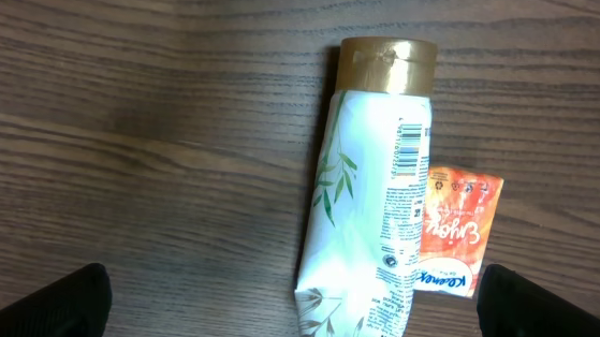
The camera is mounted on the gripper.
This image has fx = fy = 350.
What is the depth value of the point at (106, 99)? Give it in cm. ~18.9 centimetres
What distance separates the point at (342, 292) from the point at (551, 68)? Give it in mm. ~187 millimetres
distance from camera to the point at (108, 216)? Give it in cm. ~20.3 centimetres
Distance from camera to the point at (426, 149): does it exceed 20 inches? No
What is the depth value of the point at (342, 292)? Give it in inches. ~7.6 inches
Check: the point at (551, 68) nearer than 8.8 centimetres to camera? No
